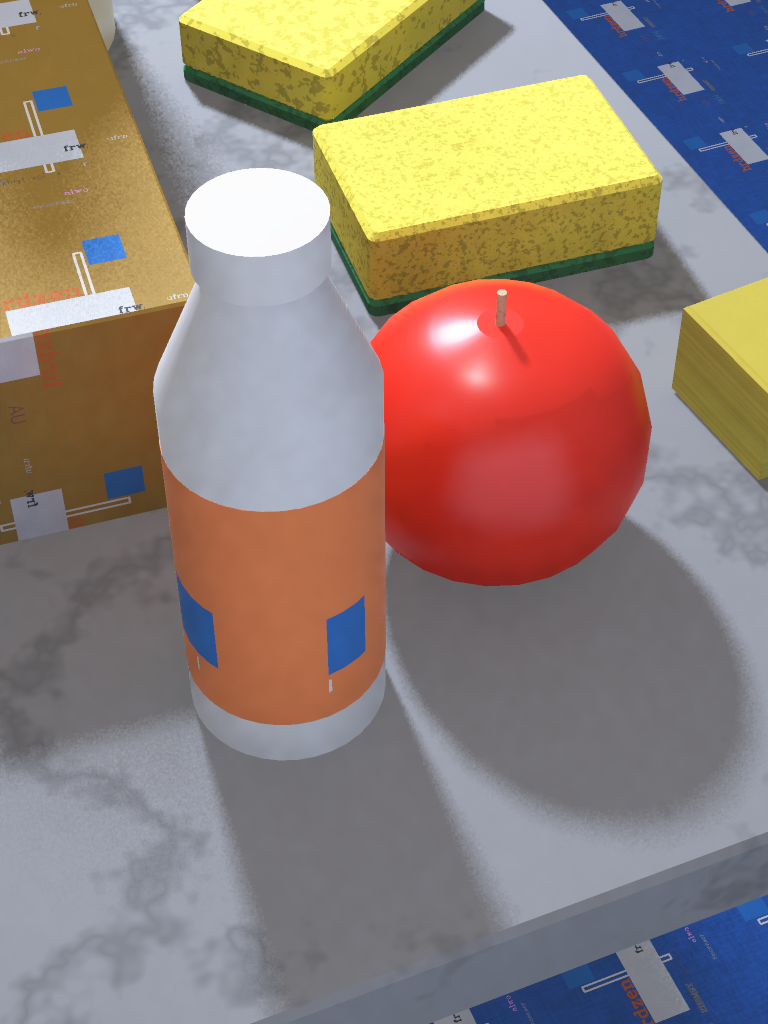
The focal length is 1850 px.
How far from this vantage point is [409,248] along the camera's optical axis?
58.0cm

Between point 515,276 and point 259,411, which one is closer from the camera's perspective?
point 259,411

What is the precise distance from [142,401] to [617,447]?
13.0cm

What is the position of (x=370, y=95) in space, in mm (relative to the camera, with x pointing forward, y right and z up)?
(675, -5, 152)

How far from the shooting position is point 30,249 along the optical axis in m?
0.502

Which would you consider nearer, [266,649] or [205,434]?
[205,434]

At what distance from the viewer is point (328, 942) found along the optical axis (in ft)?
1.440

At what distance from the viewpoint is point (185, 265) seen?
0.497 metres

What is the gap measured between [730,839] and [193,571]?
5.85 inches

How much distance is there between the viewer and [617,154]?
1.974ft

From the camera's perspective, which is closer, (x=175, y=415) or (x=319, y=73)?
(x=175, y=415)

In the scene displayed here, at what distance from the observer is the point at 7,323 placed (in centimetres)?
48.1

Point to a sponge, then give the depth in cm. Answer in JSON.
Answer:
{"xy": [485, 191], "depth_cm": 58.8}

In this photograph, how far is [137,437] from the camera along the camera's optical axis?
514mm

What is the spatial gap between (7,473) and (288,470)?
0.136 metres

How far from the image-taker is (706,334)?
54.1cm

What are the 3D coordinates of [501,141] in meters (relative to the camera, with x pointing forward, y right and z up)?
(0.607, 0.038, 0.121)

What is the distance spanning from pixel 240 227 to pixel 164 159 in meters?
0.291
